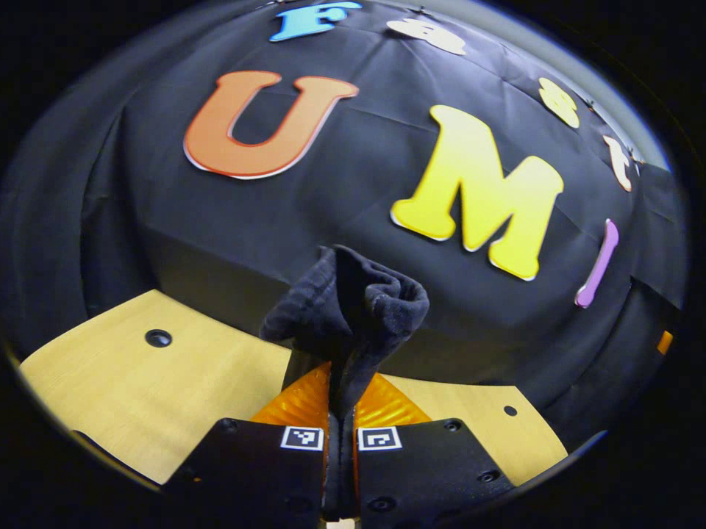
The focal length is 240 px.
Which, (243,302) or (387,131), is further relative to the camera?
(243,302)

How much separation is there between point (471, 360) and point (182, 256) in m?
0.66

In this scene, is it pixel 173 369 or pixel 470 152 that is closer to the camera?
pixel 173 369

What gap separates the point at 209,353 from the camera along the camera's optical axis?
333 millimetres

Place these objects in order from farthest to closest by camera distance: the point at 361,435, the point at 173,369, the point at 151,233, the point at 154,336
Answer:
the point at 151,233 > the point at 154,336 > the point at 173,369 > the point at 361,435

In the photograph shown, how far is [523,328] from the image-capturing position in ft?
1.38

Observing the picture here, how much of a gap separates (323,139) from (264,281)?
0.29m

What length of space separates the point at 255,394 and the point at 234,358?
0.314 feet

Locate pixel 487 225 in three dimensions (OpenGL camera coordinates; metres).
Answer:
(0.240, 0.079, -0.365)

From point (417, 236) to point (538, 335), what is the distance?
0.45 metres

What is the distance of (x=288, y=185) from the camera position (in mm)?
347

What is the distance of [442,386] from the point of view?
1.565ft

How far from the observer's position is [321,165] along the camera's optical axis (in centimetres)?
34.3

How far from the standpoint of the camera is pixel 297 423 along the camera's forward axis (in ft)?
0.24

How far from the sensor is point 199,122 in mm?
314

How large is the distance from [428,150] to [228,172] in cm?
34.1

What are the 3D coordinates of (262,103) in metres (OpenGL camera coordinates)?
(-0.165, 0.342, -0.315)

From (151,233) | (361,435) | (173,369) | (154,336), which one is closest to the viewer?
(361,435)

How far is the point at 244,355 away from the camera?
374 mm

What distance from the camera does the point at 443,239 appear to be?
0.37 meters

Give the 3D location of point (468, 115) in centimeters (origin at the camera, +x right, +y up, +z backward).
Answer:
(21.9, 31.9, -31.8)

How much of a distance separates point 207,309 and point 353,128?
1.591ft

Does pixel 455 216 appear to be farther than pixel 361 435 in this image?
Yes
